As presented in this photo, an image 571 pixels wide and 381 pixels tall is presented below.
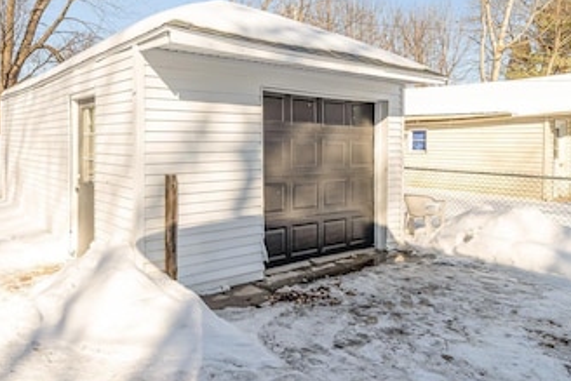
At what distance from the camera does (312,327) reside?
4712mm

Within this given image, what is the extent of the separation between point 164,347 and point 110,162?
2.41 m

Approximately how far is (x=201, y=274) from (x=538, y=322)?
3265 millimetres

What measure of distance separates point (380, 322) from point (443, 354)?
2.43 feet

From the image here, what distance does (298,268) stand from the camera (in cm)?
642

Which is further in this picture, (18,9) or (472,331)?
(18,9)

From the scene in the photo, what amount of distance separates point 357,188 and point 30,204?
19.1 ft

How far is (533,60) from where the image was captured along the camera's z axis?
1131 inches

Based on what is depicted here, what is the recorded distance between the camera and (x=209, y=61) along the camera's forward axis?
205 inches

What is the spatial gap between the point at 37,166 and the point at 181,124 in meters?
4.46

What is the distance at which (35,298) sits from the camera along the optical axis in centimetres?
435

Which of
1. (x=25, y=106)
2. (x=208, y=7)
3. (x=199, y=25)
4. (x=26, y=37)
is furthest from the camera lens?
(x=26, y=37)

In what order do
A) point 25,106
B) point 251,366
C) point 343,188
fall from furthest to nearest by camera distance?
point 25,106 > point 343,188 > point 251,366

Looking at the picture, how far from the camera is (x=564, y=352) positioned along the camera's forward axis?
4603 mm

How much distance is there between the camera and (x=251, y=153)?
5.74 metres

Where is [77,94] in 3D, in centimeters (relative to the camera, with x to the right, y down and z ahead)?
(-275, -127, 614)

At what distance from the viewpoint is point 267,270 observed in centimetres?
617

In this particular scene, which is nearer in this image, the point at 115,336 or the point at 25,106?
the point at 115,336

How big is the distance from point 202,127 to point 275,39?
3.98 feet

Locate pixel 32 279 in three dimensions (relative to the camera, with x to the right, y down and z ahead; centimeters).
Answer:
(-298, 105, 544)

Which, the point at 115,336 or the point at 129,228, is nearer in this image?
the point at 115,336

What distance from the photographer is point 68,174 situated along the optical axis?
6559 mm

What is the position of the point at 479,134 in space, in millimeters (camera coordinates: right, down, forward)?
(6144, -1868, 17697)
